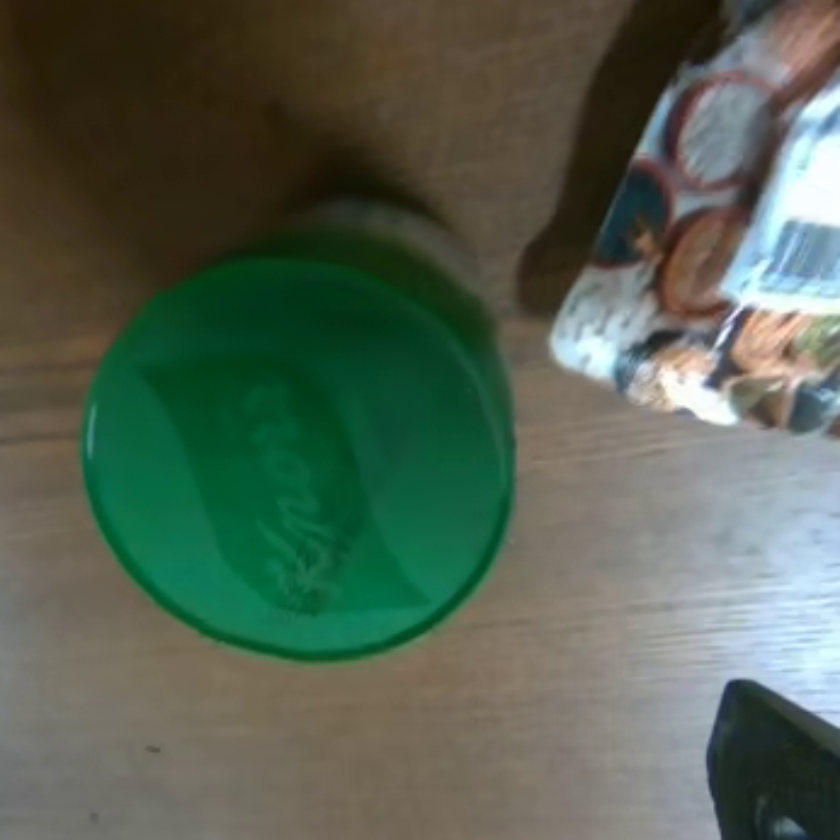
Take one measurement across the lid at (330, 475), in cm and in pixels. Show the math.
Actual size ≈ 6.4 cm
Edges: (214, 265), (418, 635)
Size in pixels = √((418 - 214)² + (635 - 265)²) = 423 px
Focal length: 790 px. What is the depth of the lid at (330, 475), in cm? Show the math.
Depth = focal length × actual size / size in pixels = 790 × 6.4 / 423 = 12.0 cm
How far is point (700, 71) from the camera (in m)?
0.143
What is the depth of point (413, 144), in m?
0.175
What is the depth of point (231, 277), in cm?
10.7
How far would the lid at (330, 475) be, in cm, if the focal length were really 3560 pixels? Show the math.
Depth = focal length × actual size / size in pixels = 3560 × 6.4 / 423 = 53.9 cm
